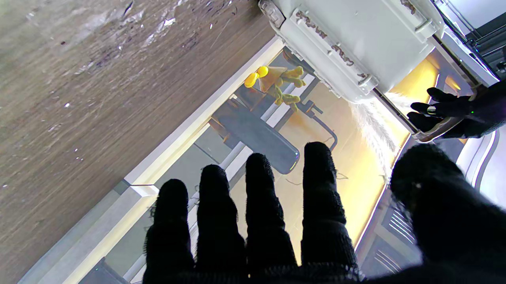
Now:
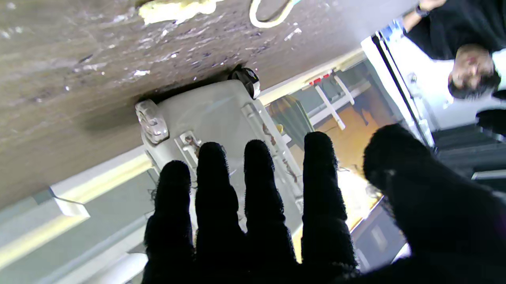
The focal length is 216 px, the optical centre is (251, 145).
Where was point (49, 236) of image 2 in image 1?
[138, 217]
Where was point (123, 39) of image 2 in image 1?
out of view
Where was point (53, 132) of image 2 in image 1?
[117, 105]
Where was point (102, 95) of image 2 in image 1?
[144, 54]
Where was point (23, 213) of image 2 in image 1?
[112, 204]
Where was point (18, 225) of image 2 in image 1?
[112, 214]
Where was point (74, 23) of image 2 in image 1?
out of view
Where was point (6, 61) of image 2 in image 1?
[77, 16]
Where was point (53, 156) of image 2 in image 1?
[121, 136]
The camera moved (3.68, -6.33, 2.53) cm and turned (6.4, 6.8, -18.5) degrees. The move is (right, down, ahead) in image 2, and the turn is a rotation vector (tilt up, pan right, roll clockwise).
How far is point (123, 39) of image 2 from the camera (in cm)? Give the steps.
Match in image 1: out of view, so can't triangulate
Depth ~ 16.5 cm
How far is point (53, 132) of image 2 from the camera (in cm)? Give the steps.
Match in image 1: (117, 105)
Lens distortion: small
With the camera's turn undone = (117, 105) rotated by (-6.4, -6.8, 18.5) degrees = (101, 80)
Parallax in y = 80 - 132 = -52 px
Pixels from centre = 80 - 145 = -65 px
Depth = (focal length * move down - pixels from centre * move ahead) / parallax = (216 * (-6.33) - (-65) * 2.53) / (-52) = (-1367.28 - (-164.45)) / (-52) = -1202.83 / (-52) = 23.1 cm
